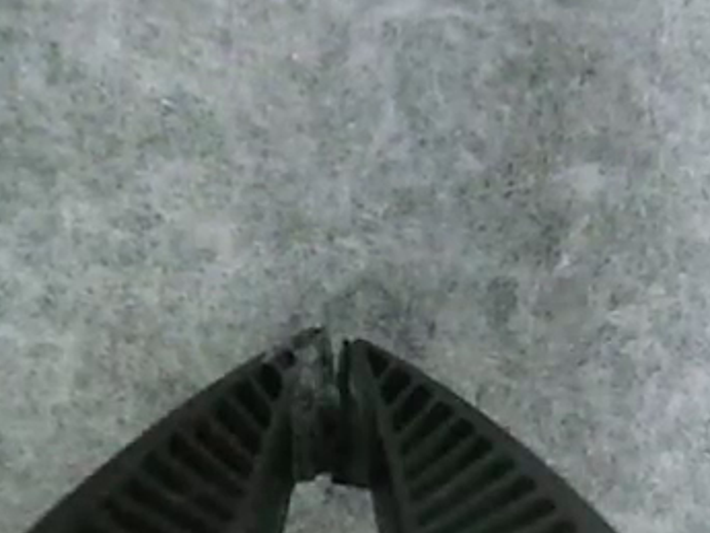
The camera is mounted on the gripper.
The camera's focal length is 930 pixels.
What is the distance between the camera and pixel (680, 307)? 166 mm
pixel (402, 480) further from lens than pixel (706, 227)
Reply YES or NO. NO
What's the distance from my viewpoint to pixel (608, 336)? 162 mm
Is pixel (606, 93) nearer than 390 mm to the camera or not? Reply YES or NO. YES
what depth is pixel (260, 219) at 146 mm
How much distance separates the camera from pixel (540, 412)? 157 mm
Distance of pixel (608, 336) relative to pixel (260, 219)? 64 mm
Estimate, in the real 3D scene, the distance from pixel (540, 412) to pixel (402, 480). 60 mm
